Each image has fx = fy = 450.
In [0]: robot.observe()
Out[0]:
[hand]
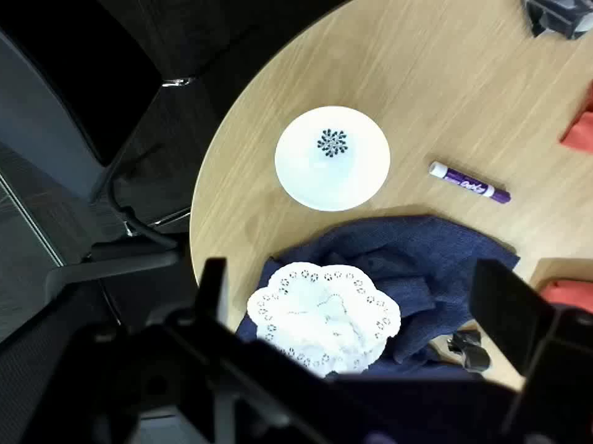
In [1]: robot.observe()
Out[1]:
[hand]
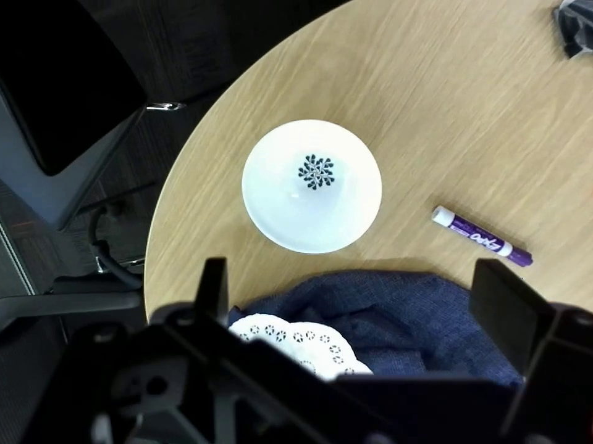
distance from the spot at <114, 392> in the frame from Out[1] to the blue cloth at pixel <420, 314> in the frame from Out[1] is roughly 53.3 cm
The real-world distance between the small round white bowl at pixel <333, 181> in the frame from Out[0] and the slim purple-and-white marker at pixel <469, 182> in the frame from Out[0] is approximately 18.5 cm.
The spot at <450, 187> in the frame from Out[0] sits 66.6 cm from the camera.
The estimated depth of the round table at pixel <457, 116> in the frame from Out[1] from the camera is 48.6 cm.
